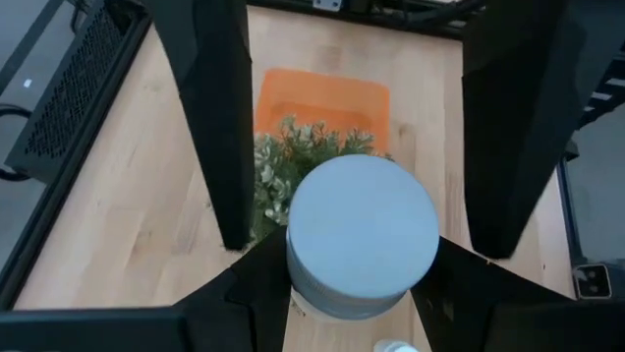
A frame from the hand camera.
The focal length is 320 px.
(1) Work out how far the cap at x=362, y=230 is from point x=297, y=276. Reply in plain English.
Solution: I get 2.2 cm.
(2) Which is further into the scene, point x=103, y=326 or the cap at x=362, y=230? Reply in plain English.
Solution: The cap at x=362, y=230 is further.
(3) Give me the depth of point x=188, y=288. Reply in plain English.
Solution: Point x=188, y=288 sits about 40.5 cm away.
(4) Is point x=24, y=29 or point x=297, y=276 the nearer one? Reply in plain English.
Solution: The nearer one is point x=297, y=276.
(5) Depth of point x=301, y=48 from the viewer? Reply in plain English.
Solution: I'd say 57.1 cm.
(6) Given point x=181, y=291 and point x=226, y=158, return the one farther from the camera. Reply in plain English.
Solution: Point x=181, y=291, it's more distant.
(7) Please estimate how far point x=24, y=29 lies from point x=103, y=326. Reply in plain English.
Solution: Around 225.4 cm.
